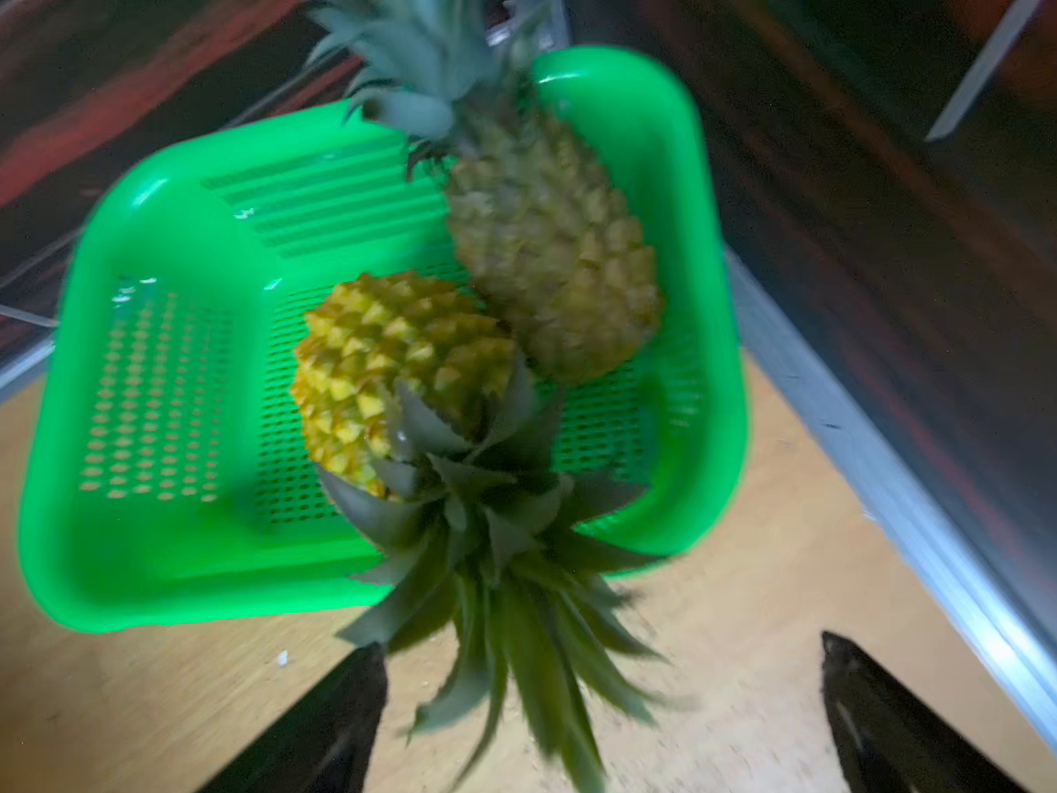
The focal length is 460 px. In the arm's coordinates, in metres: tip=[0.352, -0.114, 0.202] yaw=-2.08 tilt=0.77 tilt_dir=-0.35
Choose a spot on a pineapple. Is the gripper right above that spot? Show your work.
Pineapple: pixel (557, 258)
Going straight down, the gripper lands at: (648, 596)
Error right in the picture ≈ -0.035 m
Error up in the picture ≈ 0.149 m
Picture right, in the arm's axes = (cos(yaw), sin(yaw)) = (cos(-2.08), sin(-2.08)) = (-0.487, -0.873)
Picture up, in the arm's axes = (-sin(yaw), cos(yaw)) = (0.873, -0.487)
Move = error right × picture right + error up × picture up = -0.035 × (-0.487, -0.873) + 0.149 × (0.873, -0.487) = (0.147, -0.042) m
New position = tip + move = (0.352, -0.114) + (0.147, -0.042) = (0.499, -0.156) m
Distance to move = √(0.147² + (-0.042)²) = 0.153 m
Lined up (within 0.02 m)? 0.153 ≥ 0.02, so no
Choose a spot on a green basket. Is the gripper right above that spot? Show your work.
Green basket: pixel (179, 523)
Going straight down, the gripper lands at: (648, 596)
Error right in the picture ≈ -0.292 m
Error up in the picture ≈ 0.037 m
Picture right, in the arm's axes = (cos(yaw), sin(yaw)) = (cos(-2.08), sin(-2.08)) = (-0.487, -0.873)
Picture up, in the arm's axes = (-sin(yaw), cos(yaw)) = (0.873, -0.487)
Move = error right × picture right + error up × picture up = -0.292 × (-0.487, -0.873) + 0.037 × (0.873, -0.487) = (0.175, 0.237) m
New position = tip + move = (0.352, -0.114) + (0.175, 0.237) = (0.527, 0.123) m
Distance to move = √(0.175² + 0.237²) = 0.295 m
Lined up (within 0.02 m)? 0.295 ≥ 0.02, so no
